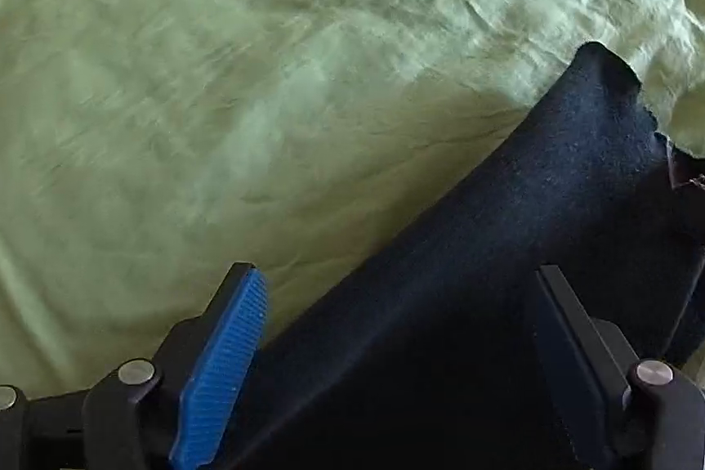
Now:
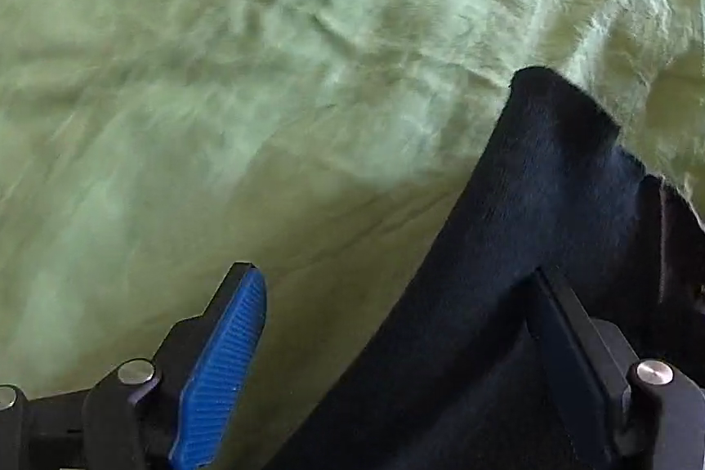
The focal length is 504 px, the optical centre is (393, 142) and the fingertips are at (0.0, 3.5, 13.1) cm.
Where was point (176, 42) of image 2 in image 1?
out of view
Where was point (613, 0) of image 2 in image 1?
[656, 39]
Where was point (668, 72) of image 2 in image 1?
[690, 92]
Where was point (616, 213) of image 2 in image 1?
[637, 144]
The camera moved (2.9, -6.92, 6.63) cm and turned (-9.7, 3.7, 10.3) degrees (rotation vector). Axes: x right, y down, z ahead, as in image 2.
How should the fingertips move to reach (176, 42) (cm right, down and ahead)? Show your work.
Match in image 1: out of view, so can't triangulate
Depth: about 13.7 cm
Right of the camera: about -6.4 cm
Down from the camera: about -2.9 cm
Offset = (right, down, depth) - fingertips = (-6.4, -2.9, 13.7) - (0.0, 3.5, 13.1) = (-6.4, -6.4, 0.6) cm
Between the fingers? no
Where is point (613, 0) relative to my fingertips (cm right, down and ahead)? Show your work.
Match in image 1: (656, 39)
Lens distortion: too large to triangulate
Depth: about 18.6 cm
Right of the camera: about 9.0 cm
Down from the camera: about -5.8 cm
Offset = (right, down, depth) - fingertips = (9.0, -5.8, 18.6) - (0.0, 3.5, 13.1) = (9.0, -9.3, 5.5) cm
Between the fingers? no
